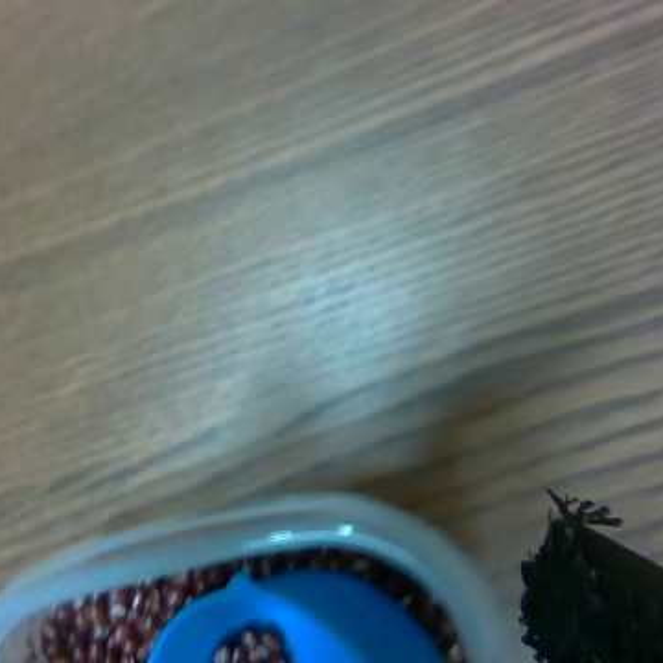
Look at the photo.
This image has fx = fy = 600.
1. Which way is the scoop at (343, 625), left or right of the gripper jaws?
Right
2. Seen from my wrist camera, is the scoop at (343, 625) above or below my line, and how far? A rough figure will do.
Down by 5 cm
3. Depth reading at the scoop at (343, 625)? A rough figure will do.
About 14 cm
